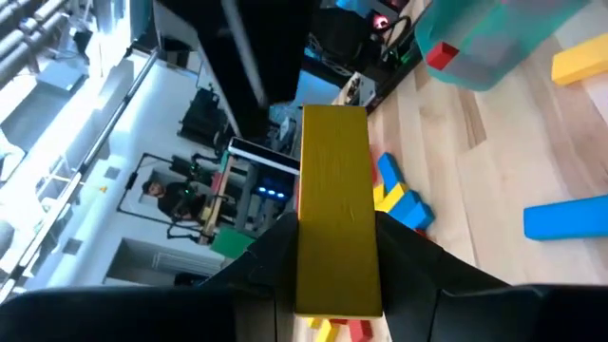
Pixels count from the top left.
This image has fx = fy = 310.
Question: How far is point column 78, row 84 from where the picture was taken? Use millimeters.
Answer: Roughly 3284 mm.

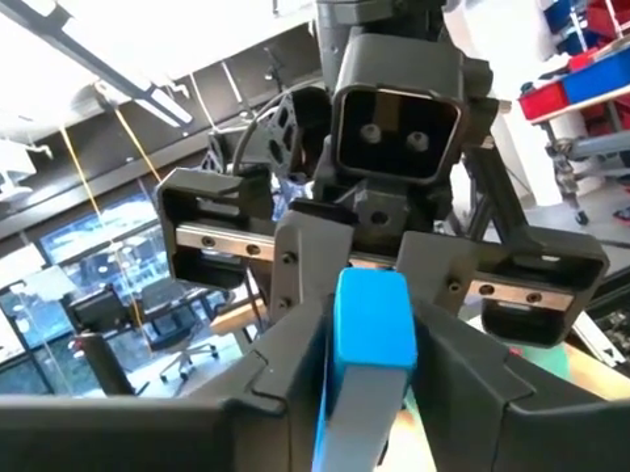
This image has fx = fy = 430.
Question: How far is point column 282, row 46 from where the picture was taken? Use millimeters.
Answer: Roughly 4159 mm.

